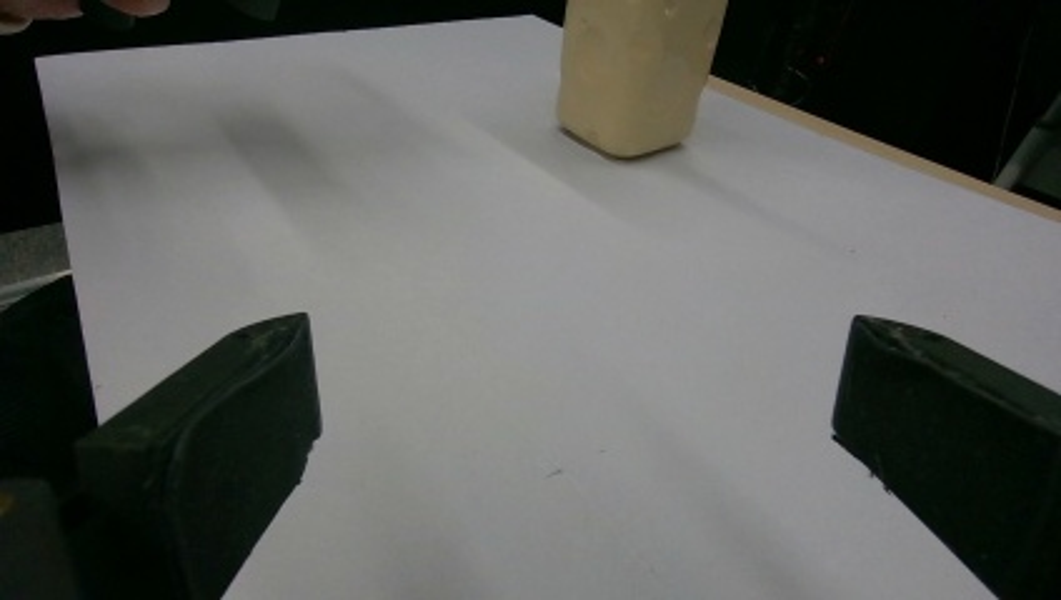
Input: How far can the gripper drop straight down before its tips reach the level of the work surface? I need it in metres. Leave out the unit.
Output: 0.084
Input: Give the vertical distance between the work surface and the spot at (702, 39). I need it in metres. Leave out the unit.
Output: 0.079
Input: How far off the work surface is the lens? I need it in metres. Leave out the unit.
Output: 0.159
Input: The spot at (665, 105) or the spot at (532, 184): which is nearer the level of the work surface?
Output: spot at (532, 184)
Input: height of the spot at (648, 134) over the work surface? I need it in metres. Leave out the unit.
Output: 0.022
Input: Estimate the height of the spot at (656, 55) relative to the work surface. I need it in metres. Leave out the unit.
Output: 0.072
